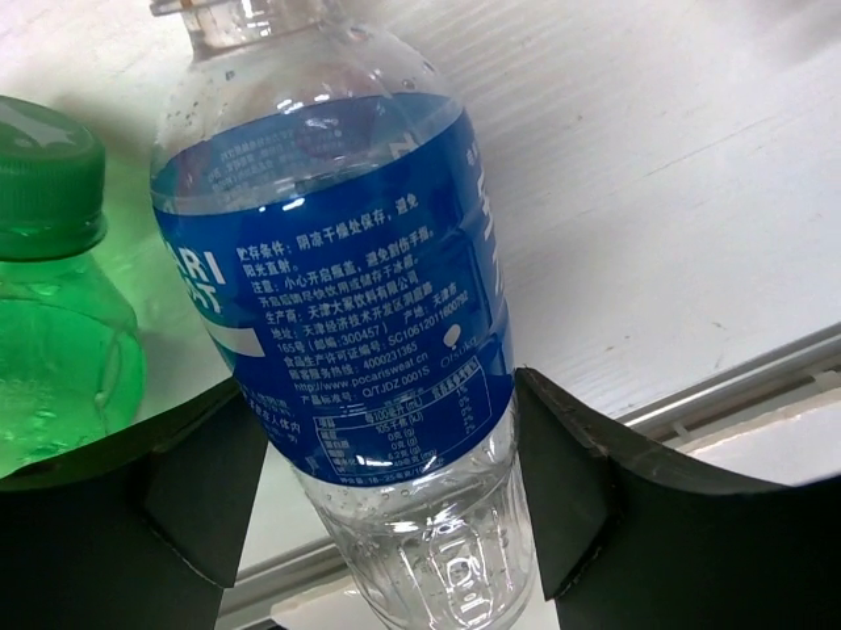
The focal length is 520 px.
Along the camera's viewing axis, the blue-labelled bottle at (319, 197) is 78 millimeters out.
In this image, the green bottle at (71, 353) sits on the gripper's left.
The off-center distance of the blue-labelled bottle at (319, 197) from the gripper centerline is 8 millimeters to the left.
